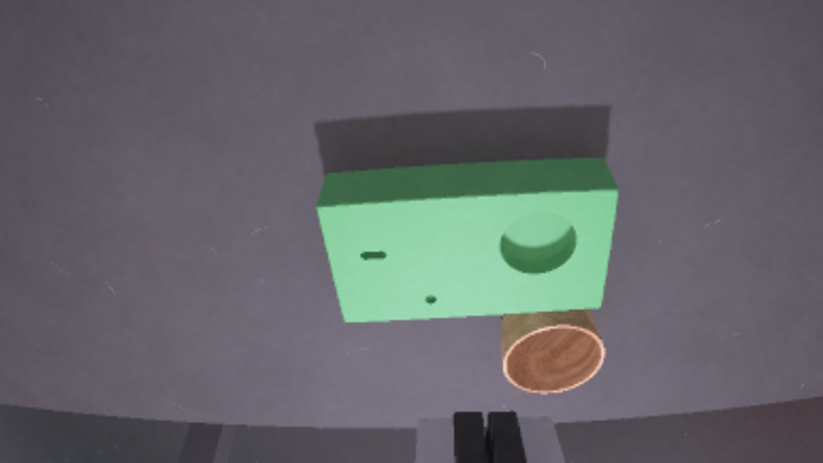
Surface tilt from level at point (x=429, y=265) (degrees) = 0
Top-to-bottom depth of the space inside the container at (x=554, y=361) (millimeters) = 28
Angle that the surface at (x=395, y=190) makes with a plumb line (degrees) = 2
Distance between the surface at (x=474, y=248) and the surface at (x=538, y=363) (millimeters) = 98
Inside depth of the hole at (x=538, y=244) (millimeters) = 9
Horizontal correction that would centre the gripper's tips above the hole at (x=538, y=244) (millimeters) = 40
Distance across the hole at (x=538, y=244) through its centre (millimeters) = 32
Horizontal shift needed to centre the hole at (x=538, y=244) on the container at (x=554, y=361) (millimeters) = 70
